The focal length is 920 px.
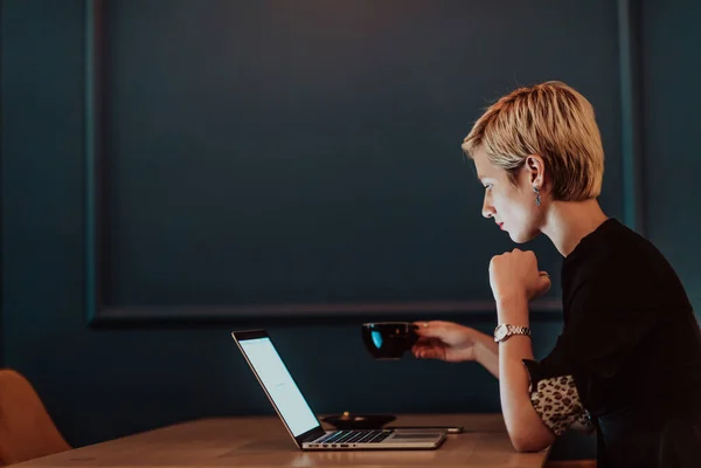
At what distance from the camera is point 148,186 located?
263cm

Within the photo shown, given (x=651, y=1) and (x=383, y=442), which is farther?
(x=651, y=1)

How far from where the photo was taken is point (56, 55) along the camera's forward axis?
2.70m

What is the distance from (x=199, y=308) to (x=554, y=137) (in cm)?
122

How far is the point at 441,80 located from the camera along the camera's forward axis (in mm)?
2561

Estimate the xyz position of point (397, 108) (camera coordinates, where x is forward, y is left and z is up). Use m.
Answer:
(2.56, -0.13, 0.35)

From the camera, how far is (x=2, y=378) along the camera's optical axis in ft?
7.27

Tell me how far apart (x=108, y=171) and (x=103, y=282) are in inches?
12.6

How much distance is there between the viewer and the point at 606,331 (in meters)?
1.60

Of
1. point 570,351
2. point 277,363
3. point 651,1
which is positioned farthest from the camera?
point 651,1

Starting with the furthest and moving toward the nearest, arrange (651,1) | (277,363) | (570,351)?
(651,1)
(277,363)
(570,351)

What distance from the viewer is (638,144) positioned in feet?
8.07

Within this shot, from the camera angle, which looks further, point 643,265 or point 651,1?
point 651,1

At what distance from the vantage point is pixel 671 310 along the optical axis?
166 cm

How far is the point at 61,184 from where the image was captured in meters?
2.67

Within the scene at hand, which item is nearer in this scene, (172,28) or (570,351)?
(570,351)

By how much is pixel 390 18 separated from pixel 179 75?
63 cm

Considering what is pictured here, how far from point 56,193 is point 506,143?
1.46m

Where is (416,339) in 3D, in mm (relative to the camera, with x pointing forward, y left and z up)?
(2160, -155, -249)

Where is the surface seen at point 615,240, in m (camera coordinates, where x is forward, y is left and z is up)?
(1.69, -0.49, -0.01)

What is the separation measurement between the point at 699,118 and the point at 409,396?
108 cm

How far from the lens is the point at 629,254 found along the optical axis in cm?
167

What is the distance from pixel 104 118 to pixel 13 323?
2.12 ft
